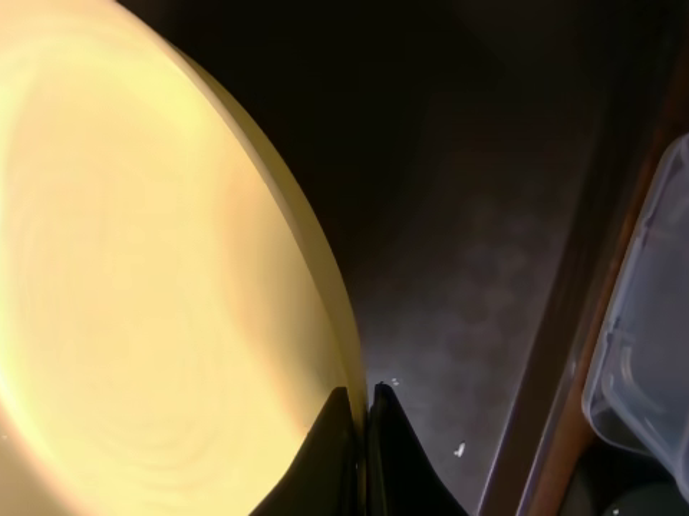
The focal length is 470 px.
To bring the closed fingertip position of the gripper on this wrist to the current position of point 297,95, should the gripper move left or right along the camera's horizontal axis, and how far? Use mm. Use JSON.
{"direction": "left", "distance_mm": 23}

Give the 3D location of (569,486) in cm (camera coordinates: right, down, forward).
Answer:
(10.4, 10.5, 21.1)

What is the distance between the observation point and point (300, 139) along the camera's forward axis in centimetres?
21.0

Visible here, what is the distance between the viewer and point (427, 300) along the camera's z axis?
21.2 cm

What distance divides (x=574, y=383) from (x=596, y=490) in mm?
44

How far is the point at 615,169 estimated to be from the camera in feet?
0.637

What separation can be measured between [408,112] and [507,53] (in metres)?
0.048

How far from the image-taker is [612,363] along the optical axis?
202mm

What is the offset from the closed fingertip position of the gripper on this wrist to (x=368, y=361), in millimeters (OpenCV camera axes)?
(9, 14, 124)

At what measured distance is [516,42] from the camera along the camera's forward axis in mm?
195

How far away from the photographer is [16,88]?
12.8 cm

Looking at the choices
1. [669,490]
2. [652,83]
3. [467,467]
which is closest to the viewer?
[669,490]

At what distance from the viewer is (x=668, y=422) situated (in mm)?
198

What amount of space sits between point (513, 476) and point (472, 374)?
0.170ft

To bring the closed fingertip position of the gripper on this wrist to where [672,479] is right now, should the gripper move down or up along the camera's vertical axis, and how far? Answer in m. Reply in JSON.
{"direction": "down", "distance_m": 0.049}

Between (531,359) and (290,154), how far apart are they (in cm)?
14.3

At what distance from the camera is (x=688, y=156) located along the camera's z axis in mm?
188

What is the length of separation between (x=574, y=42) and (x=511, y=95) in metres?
0.033

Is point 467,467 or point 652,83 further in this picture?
point 467,467

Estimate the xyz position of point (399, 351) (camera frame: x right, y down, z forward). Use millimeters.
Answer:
(26, 44, 216)

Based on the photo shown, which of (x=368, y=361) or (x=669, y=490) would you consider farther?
(x=368, y=361)

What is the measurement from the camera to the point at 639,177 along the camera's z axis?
0.193m

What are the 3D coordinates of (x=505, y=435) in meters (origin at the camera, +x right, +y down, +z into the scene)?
(0.075, 0.082, 0.213)

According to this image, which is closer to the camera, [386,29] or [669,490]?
[669,490]

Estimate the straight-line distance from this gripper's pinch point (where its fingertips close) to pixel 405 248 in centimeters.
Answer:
12.5

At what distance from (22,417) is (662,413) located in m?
0.248

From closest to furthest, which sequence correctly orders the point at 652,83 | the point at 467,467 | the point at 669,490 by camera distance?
the point at 669,490, the point at 652,83, the point at 467,467
